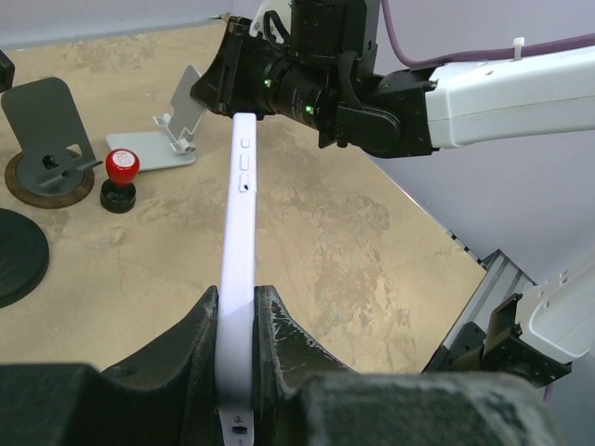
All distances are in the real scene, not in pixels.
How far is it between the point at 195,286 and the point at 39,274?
0.523ft

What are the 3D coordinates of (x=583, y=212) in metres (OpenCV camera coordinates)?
(0.426, -0.016, 0.629)

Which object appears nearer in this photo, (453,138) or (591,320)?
(453,138)

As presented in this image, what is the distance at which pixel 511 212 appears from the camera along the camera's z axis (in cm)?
69.2

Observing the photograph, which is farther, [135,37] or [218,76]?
[135,37]

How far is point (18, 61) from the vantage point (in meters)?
0.528

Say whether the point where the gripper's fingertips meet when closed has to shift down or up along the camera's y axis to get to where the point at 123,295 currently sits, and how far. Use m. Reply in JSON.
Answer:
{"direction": "down", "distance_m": 0.051}

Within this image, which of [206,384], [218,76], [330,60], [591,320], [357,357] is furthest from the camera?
[357,357]

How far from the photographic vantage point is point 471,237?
0.753 metres

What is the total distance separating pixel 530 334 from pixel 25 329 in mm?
479

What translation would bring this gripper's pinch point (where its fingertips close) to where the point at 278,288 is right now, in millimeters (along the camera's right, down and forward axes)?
(-5, 55, 351)

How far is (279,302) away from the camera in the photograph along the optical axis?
12.8 cm

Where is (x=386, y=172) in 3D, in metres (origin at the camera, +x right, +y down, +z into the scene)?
(0.172, -0.099, 0.803)

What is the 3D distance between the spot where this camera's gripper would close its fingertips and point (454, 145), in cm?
24.6

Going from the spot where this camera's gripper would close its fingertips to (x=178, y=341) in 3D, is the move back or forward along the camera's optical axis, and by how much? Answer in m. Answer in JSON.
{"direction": "back", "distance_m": 0.056}

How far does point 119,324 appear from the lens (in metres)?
0.388

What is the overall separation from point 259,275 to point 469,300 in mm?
347

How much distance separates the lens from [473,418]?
1.27 inches

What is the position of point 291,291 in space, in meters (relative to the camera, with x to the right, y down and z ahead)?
(-0.009, 0.086, 0.503)

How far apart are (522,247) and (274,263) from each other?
0.453 metres

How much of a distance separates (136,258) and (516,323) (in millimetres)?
407

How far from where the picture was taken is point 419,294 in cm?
59.8

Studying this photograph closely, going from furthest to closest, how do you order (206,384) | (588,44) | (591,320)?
1. (591,320)
2. (588,44)
3. (206,384)

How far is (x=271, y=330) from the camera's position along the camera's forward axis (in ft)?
0.328

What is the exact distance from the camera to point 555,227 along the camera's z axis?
662mm

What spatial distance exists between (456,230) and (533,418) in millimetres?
781

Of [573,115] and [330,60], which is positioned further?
[330,60]
